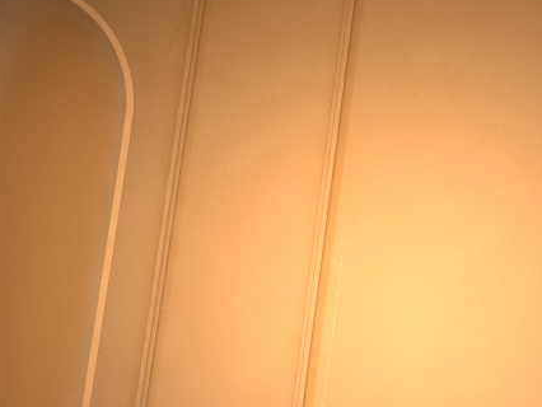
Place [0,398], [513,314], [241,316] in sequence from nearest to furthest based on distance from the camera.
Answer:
[513,314]
[241,316]
[0,398]

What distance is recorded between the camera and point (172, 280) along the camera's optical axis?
492 cm

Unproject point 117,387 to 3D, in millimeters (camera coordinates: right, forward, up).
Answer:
(-647, 4817, -779)

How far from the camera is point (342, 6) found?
5.11 m

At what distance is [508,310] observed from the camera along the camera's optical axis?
4.53m

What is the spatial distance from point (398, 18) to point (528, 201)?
3.39 ft

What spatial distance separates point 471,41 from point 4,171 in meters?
2.21

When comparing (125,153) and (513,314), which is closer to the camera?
(513,314)

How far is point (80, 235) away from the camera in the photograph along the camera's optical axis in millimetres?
5260

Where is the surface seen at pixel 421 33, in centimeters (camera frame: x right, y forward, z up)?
(66, 499, 74)

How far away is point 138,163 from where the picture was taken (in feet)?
16.5

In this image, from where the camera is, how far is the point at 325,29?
511cm

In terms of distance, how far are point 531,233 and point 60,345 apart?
2159 mm

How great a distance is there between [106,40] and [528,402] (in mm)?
2434

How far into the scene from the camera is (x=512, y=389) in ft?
14.6

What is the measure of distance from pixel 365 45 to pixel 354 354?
137 cm

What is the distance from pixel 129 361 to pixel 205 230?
2.13 ft

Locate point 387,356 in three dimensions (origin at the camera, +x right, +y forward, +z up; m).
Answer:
(0.48, 4.68, -0.64)

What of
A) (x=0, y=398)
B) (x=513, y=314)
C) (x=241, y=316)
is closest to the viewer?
(x=513, y=314)

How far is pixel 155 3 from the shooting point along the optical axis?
5.18 metres

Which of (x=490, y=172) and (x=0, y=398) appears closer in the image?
(x=490, y=172)

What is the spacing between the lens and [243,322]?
4.85 meters
